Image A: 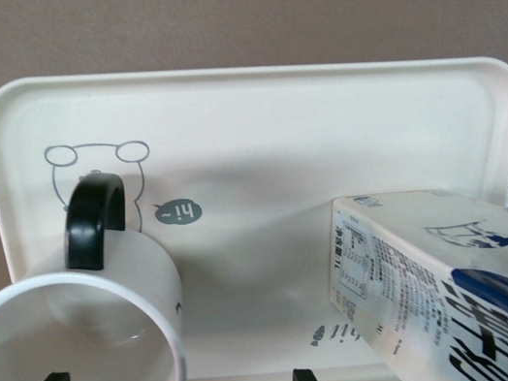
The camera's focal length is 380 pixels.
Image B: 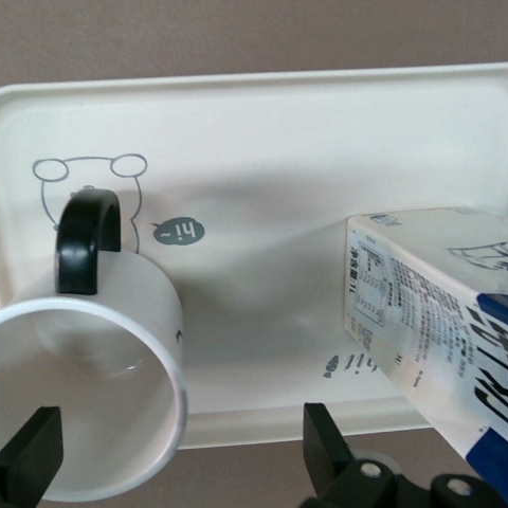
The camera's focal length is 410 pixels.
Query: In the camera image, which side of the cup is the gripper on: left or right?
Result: Right.
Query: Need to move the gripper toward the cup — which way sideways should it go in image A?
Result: Left.
